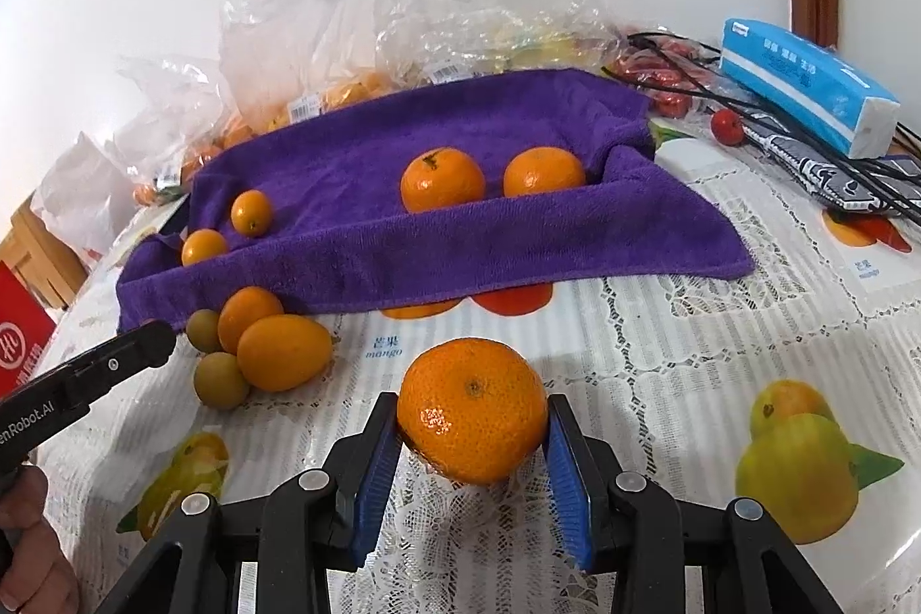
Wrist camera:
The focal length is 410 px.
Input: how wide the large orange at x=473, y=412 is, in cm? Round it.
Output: I'd say 4 centimeters.
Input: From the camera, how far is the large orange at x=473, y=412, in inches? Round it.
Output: Roughly 4 inches.
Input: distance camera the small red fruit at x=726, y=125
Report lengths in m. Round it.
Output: About 0.23 meters.
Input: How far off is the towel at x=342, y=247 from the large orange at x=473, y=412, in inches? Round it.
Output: Somewhere around 4 inches.
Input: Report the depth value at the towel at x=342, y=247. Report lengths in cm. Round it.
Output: It's 17 centimeters away.
